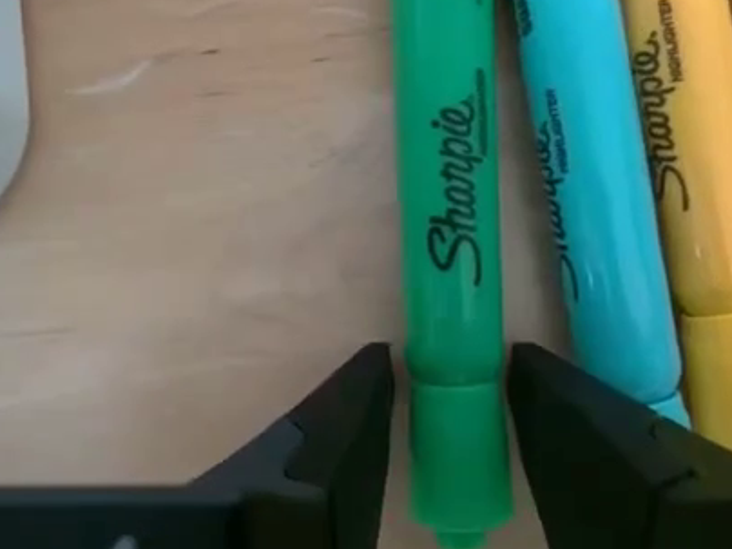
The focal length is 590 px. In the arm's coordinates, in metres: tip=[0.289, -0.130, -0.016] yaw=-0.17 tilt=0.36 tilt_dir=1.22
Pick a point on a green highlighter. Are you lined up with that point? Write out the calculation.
Green highlighter: pixel (448, 212)
Where the gripper would land: (456, 374)
Error right in the picture: about -0.004 m
Error up in the picture: about 0.029 m
Picture right, in the arm's axes = (cos(yaw), sin(yaw)) = (cos(-0.17), sin(-0.17)) = (0.986, -0.169)
Picture up, in the arm's axes = (-sin(yaw), cos(yaw)) = (0.169, 0.986)
Move = error right * picture right + error up * picture up = -0.004 * (0.986, -0.169) + 0.029 * (0.169, 0.986) = (0.001, 0.029) m
New position = tip + move = (0.289, -0.130) + (0.001, 0.029) = (0.290, -0.101) m
Distance to move = sqrt(0.001^2 + 0.029^2) = 0.029 m
Lined up (within 0.02 m)? 0.029 >= 0.02, so no
